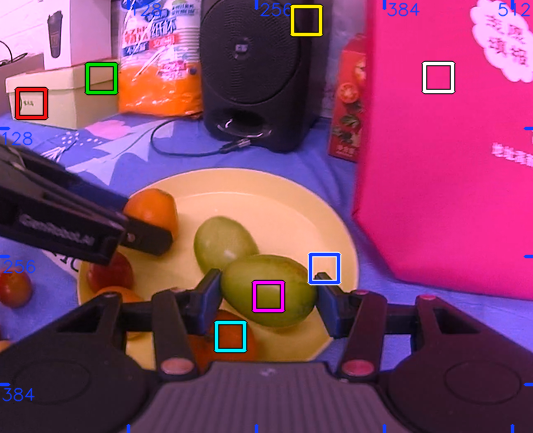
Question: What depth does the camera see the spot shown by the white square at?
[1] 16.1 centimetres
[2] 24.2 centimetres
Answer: [1]

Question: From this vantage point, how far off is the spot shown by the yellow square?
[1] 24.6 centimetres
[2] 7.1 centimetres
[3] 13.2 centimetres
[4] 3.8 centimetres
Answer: [1]

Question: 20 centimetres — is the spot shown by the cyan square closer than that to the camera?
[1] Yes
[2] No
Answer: [1]

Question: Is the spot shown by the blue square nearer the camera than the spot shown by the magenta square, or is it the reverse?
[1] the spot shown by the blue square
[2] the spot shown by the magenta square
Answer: [2]

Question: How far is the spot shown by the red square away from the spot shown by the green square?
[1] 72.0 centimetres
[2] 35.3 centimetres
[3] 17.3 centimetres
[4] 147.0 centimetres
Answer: [3]

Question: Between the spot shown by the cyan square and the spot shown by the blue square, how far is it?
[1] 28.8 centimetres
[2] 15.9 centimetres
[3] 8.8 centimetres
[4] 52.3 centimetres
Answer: [3]

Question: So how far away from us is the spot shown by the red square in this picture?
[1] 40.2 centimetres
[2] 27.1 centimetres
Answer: [1]

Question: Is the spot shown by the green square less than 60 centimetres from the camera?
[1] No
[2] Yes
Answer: [2]

